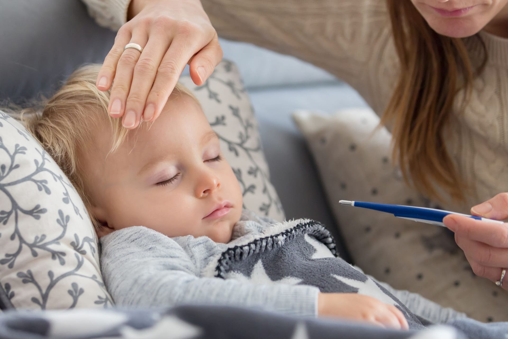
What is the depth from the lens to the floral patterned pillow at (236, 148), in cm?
119.6
